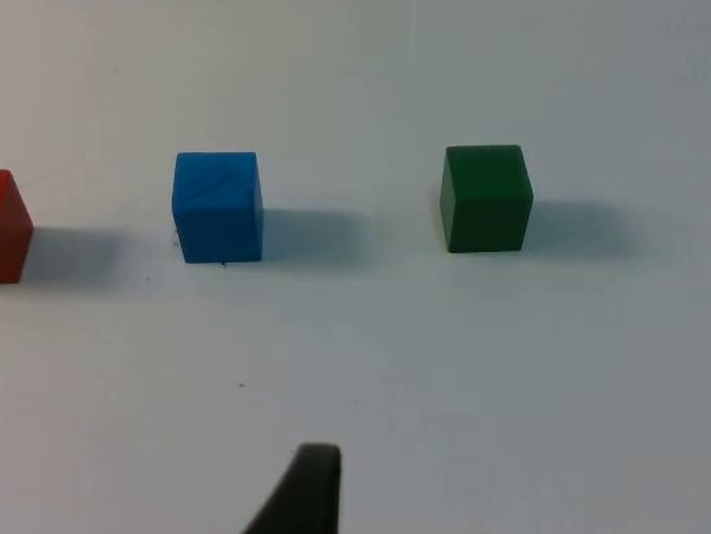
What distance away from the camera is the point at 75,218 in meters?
0.54

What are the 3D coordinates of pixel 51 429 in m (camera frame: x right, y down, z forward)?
(-0.162, 0.087, 0.431)

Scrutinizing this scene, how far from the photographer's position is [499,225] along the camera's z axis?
1.644 ft

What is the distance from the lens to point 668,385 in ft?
1.48

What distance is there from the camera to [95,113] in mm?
610

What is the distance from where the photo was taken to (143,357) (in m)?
0.46

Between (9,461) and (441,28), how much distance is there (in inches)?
18.99

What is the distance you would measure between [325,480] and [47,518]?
1.133ft

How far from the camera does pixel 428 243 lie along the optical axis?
0.53 meters

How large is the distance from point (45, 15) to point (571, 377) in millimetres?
533

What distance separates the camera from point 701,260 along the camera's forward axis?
0.52 meters

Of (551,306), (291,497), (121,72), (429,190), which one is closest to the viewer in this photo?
(291,497)

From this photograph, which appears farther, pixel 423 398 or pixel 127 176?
pixel 127 176

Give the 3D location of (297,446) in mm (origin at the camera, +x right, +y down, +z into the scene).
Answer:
(-31, 96, 424)

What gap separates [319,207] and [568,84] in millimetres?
241

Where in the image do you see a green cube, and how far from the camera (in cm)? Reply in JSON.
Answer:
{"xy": [486, 198], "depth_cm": 48.4}

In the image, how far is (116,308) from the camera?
48.6 cm

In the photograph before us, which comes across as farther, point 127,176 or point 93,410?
point 127,176

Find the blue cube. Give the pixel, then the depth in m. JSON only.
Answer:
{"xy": [219, 206], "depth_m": 0.475}
